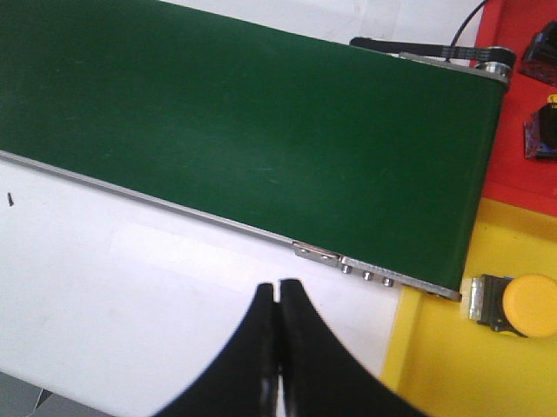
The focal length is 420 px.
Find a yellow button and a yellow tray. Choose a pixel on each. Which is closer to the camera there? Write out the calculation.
Yellow button: pixel (531, 294), depth ≈ 25.5 cm
Yellow tray: pixel (453, 367), depth ≈ 31.7 cm
Comparison: 25.5 < 31.7
Closer to the camera: yellow button
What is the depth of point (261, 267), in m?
0.351
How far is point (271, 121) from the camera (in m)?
0.298
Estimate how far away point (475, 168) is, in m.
0.278
